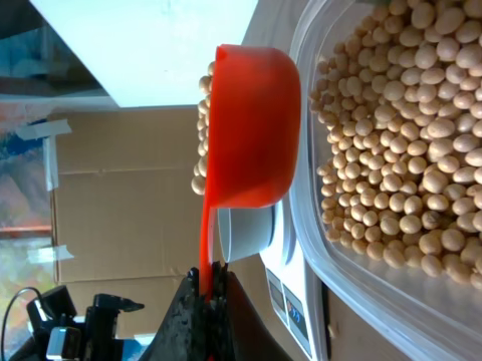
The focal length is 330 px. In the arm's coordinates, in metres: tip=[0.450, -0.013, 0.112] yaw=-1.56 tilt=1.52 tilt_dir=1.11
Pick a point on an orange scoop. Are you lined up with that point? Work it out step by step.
Orange scoop: pixel (255, 105)
Where the gripper would land, going straight down: (386, 295)
Offset right in the picture ≈ -0.001 m
Offset up in the picture ≈ 0.058 m
Picture right, in the arm's axes = (cos(yaw), sin(yaw)) = (cos(-1.56), sin(-1.56)) = (0.011, -1.000)
Picture up, in the arm's axes = (-sin(yaw), cos(yaw)) = (1.000, 0.011)
Move = offset right × picture right + offset up × picture up = -0.001 × (0.011, -1.000) + 0.058 × (1.000, 0.011) = (0.058, 0.002) m
Target = tip + move = (0.450, -0.013) + (0.058, 0.002) = (0.508, -0.011) m
Length of the move = √(0.058² + 0.002²) = 0.058 m
Lined up (within 0.02 m)? 0.058 ≥ 0.02, so no
